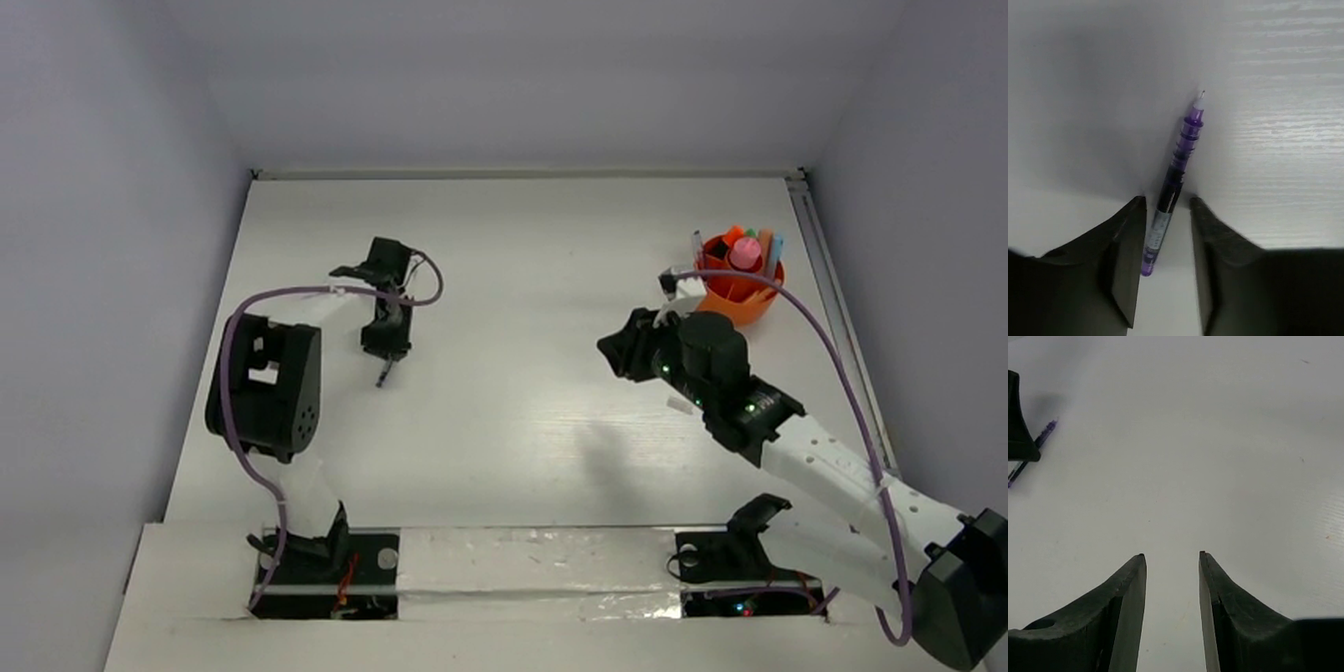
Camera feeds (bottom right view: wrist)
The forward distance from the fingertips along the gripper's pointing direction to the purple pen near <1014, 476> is 25.4 centimetres.
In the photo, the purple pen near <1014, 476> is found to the left of the gripper.
